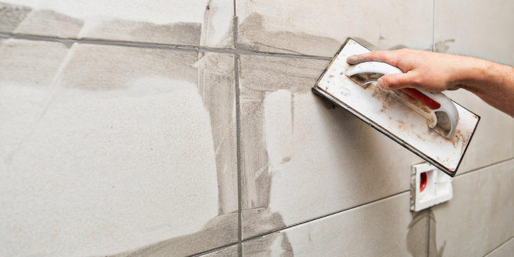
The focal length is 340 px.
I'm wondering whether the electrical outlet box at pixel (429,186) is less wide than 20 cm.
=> Yes
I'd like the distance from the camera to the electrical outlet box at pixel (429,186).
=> It's about 60.9 cm away.
